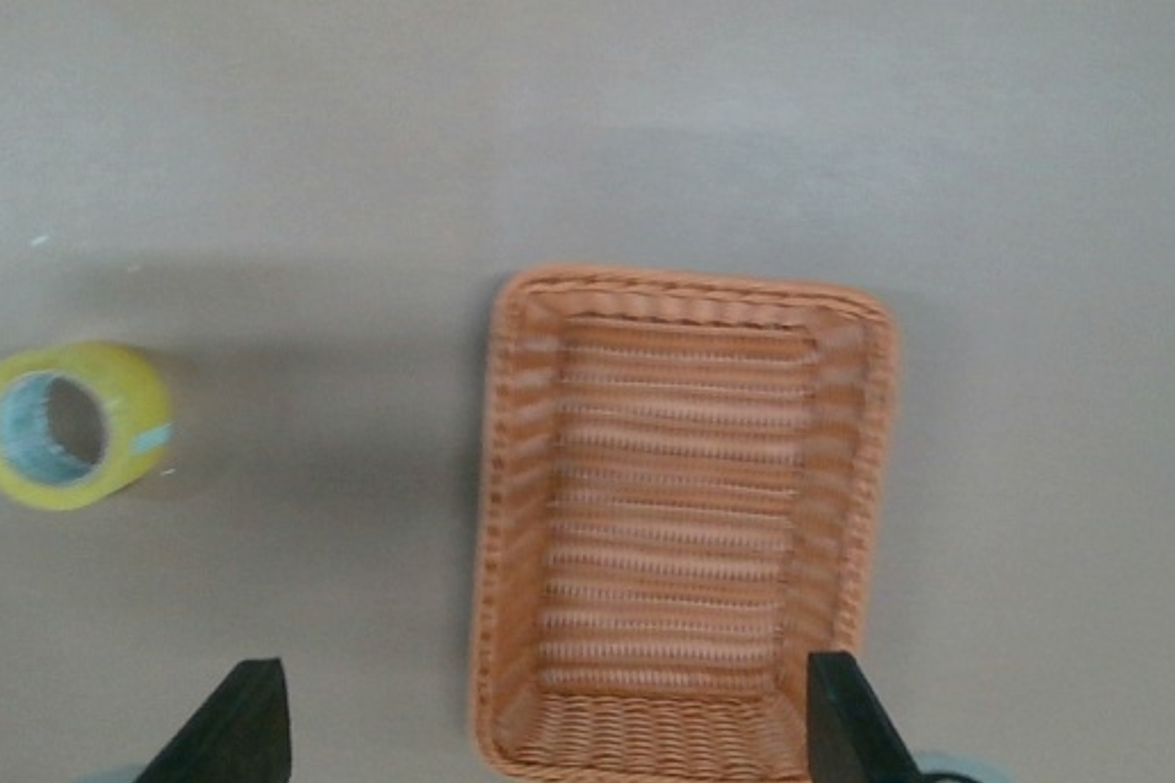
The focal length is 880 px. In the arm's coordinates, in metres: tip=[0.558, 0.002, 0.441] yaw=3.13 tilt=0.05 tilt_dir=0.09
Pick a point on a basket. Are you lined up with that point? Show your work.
Basket: pixel (682, 283)
Where the gripper would land: (619, 360)
Offset right in the picture ≈ 0.039 m
Offset up in the picture ≈ 0.053 m
Picture right, in the arm's axes = (cos(yaw), sin(yaw)) = (cos(3.13), sin(3.13)) = (-1.000, 0.012)
Picture up, in the arm's axes = (-sin(yaw), cos(yaw)) = (-0.012, -1.000)
Move = offset right × picture right + offset up × picture up = 0.039 × (-1.000, 0.012) + 0.053 × (-0.012, -1.000) = (-0.040, -0.053) m
New position = tip + move = (0.558, 0.002) + (-0.040, -0.053) = (0.518, -0.051) m
Distance to move = √((-0.040)² + (-0.053)²) = 0.066 m
Lined up (within 0.02 m)? 0.066 ≥ 0.02, so no
